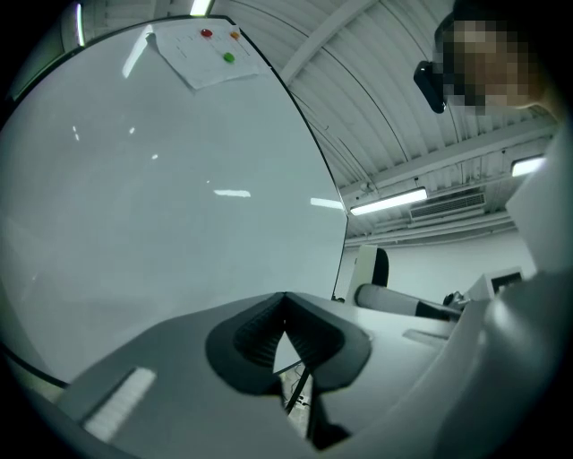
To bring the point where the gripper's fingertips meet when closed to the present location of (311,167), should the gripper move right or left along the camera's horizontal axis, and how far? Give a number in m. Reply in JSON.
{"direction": "right", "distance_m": 0.078}

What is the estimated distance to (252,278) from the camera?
0.27 m

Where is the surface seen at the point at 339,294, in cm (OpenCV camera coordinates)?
(106.6, 134.5, 245.8)

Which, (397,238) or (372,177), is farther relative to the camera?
(397,238)

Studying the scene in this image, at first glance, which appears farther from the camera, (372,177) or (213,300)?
(372,177)

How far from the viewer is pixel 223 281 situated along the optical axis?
0.21 meters

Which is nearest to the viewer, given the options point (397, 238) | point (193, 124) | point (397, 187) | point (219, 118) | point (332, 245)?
point (193, 124)

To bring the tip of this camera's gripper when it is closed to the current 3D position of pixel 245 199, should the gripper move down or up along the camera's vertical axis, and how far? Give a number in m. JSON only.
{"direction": "up", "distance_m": 0.108}

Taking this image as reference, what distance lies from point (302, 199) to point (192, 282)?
34.5 centimetres

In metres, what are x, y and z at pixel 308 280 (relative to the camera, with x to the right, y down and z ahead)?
(0.074, 0.180, 0.444)

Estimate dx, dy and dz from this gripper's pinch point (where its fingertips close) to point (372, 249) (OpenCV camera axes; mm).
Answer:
(79, -31, 14)

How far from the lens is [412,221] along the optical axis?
5.495 ft

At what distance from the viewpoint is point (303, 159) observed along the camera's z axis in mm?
414

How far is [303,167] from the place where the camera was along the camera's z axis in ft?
1.35

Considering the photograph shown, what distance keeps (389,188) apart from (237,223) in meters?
2.02

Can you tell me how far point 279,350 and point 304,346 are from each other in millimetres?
376

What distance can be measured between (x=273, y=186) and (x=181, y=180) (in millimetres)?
193

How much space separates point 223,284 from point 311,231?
0.32 meters

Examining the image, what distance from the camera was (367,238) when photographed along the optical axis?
225.8 centimetres

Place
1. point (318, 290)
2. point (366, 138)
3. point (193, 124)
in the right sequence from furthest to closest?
point (366, 138), point (318, 290), point (193, 124)

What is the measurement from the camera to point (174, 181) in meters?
0.15

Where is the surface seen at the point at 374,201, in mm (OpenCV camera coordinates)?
(1151, -347, 1574)

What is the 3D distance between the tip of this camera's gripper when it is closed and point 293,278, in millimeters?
279

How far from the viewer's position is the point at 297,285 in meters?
0.39

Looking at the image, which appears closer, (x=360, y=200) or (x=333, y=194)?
(x=333, y=194)

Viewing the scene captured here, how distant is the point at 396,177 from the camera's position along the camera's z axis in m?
1.30

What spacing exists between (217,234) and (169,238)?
7.3 centimetres
